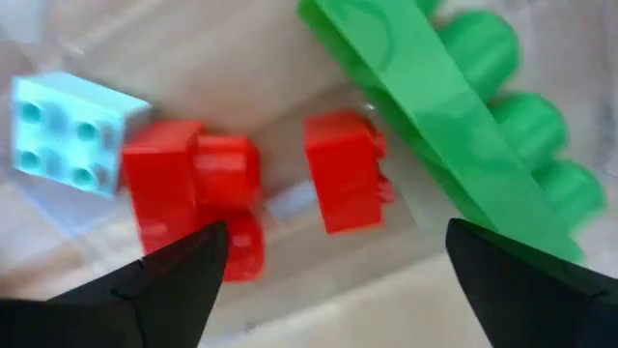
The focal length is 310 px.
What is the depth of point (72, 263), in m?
0.15
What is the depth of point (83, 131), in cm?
10.1
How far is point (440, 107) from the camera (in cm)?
8.2
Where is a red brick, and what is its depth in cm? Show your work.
Position in the image: (340, 173)
Edge pixels: (312, 178), (379, 164)
Span in the image = √((379 − 312)² + (178 − 164)²) = 68 px
True span ≈ 2.0 cm
Depth = focal length × true span / span in the image = 310 × 2.0 / 68 = 9.1 cm
